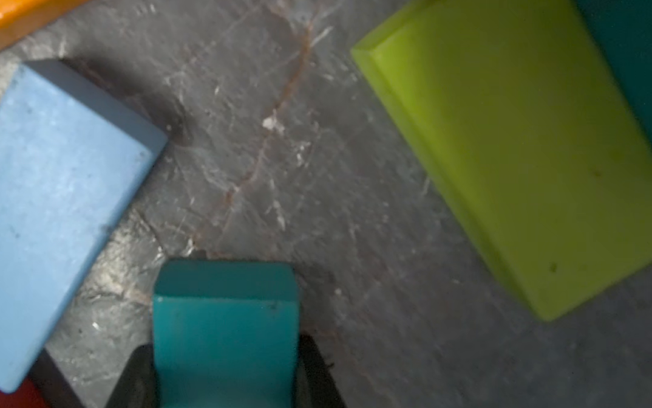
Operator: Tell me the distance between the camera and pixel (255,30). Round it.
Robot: 8 cm.
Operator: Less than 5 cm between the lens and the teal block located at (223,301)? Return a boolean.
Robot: False
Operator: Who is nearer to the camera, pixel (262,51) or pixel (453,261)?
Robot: Pixel (262,51).
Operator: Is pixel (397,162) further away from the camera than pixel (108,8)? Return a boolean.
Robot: True
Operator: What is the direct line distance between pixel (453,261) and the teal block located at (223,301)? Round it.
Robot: 5 cm.
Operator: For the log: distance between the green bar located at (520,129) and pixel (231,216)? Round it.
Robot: 6 cm.
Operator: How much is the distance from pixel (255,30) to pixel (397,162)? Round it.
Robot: 4 cm.
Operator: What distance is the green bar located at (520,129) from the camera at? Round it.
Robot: 8 cm.
